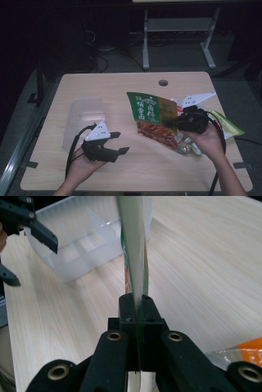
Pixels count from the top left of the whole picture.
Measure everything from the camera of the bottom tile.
I need to know which of the spot at x=55, y=267 and the spot at x=88, y=226 is farther from the camera.
the spot at x=88, y=226

The spot at x=194, y=256 to the spot at x=109, y=357, how far in m? No need to be exact.
0.33 m

How far into the scene is the spot at x=194, y=256, counting from the camera in m? No need to be exact.
0.35 m

Give me the depth of the spot at x=109, y=357. (in m) No need to be exact.
0.06 m

How far is the spot at x=105, y=282 from me, looking through this camera in m? No need to be exact.
0.34 m

Quick sanity check: the spot at x=23, y=372 more than 0.18 m out from the camera? Return a boolean.
true

How far does the spot at x=42, y=271 lie from the point of view of this shot in m? No need to be exact.
0.38 m

dist the spot at x=55, y=267 to the spot at x=88, y=226 in m? No need to be exact.
0.18 m

